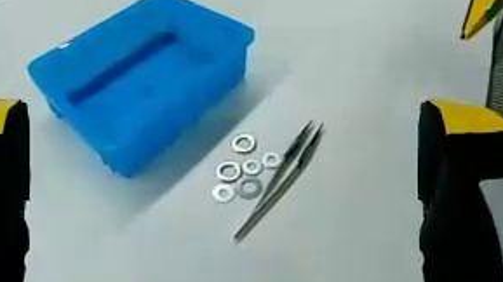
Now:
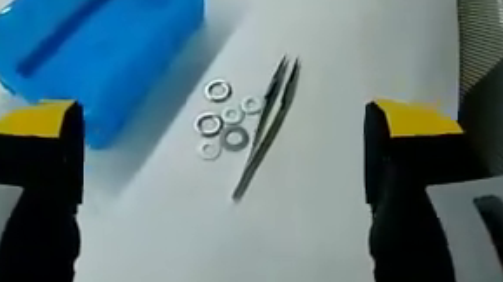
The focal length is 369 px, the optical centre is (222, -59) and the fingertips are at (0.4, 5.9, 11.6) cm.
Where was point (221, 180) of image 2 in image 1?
[230, 221]
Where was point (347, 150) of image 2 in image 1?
[351, 211]
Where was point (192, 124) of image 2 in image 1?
[214, 170]
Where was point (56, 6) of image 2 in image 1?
[111, 48]
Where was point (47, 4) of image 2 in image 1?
[103, 46]
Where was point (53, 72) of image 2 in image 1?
[98, 104]
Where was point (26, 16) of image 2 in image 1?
[83, 53]
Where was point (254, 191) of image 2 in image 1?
[257, 235]
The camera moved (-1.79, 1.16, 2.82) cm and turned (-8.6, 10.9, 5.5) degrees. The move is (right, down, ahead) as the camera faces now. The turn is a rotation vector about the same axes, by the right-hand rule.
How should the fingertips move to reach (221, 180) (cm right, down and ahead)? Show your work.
In image 1: (230, 221)
Lens distortion: too large to triangulate
Estimated depth ~ 19.3 cm
Right of the camera ~ 0.0 cm
Down from the camera ~ 14.7 cm
Offset = (right, down, depth) - fingertips = (0.0, 14.7, 19.3) - (0.4, 5.9, 11.6) = (-0.4, 8.8, 7.7) cm
Between the fingers? no
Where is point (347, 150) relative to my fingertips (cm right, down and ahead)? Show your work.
In image 1: (351, 211)
Lens distortion: too large to triangulate
Estimated depth ~ 20.6 cm
Right of the camera ~ 8.3 cm
Down from the camera ~ 13.9 cm
Offset = (right, down, depth) - fingertips = (8.3, 13.9, 20.6) - (0.4, 5.9, 11.6) = (7.9, 8.0, 9.0) cm
Between the fingers? no
